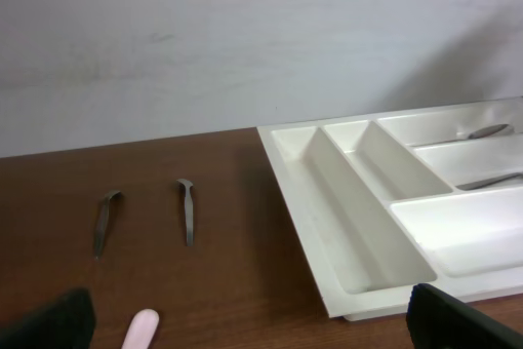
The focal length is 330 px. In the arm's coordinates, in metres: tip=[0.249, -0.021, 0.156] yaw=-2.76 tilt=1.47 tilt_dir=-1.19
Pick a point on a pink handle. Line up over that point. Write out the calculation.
Pink handle: pixel (142, 330)
Spot straight below the gripper: below the picture
Error right in the picture: about -0.100 m
Error up in the picture: about 0.105 m
Picture right, in the arm's axes = (cos(yaw), sin(yaw)) = (cos(-2.76), sin(-2.76)) = (-0.928, -0.372)
Picture up, in the arm's axes = (-sin(yaw), cos(yaw)) = (0.372, -0.928)
Move = error right * picture right + error up * picture up = -0.100 * (-0.928, -0.372) + 0.105 * (0.372, -0.928) = (0.132, -0.060) m
Target = tip + move = (0.249, -0.021) + (0.132, -0.060) = (0.381, -0.081) m
Distance to move = sqrt(0.132^2 + (-0.060)^2) = 0.145 m
Lined up to begin with (within 0.02 m)? 0.145 >= 0.02, so no
